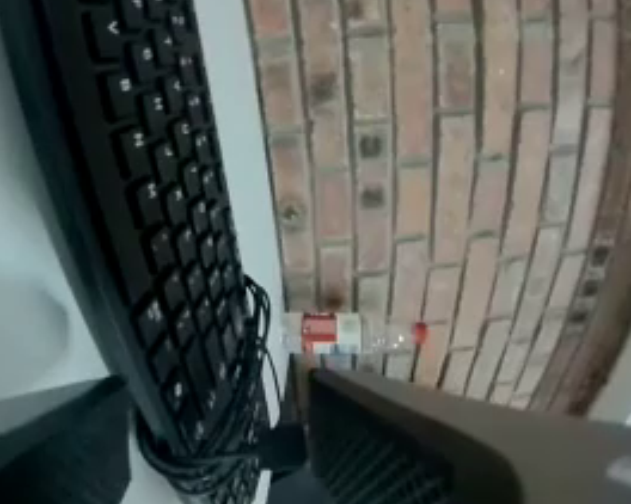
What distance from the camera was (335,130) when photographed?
531 mm

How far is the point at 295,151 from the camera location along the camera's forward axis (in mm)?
546

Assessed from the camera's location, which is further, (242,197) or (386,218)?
(386,218)

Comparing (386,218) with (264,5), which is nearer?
(264,5)

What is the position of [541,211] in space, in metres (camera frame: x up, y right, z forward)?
(0.061, 0.394, 0.610)

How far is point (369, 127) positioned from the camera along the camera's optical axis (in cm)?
53.1

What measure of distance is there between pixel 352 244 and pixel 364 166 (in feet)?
0.464

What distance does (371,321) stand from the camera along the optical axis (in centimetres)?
63.3

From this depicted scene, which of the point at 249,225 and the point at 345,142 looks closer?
the point at 249,225

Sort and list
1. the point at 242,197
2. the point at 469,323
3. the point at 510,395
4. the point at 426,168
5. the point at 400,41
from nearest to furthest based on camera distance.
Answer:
the point at 242,197
the point at 400,41
the point at 426,168
the point at 469,323
the point at 510,395

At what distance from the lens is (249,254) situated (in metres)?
0.425

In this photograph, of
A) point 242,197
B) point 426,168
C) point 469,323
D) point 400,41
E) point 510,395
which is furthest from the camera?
point 510,395

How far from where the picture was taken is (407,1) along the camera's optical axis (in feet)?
1.436

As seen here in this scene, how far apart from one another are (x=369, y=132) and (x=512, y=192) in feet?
0.871

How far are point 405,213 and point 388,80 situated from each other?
0.216 metres

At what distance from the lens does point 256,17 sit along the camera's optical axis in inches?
17.30

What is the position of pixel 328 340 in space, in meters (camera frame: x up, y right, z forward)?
(-0.148, 0.024, 0.617)

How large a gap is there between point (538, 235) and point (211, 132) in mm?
637

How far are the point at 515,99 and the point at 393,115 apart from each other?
19.2cm

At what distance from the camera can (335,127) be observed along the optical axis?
0.529 m

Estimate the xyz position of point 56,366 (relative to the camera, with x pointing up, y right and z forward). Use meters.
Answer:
(-0.047, -0.094, 0.111)

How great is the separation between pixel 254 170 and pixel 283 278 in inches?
10.36

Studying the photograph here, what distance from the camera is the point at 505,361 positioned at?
2.617 ft
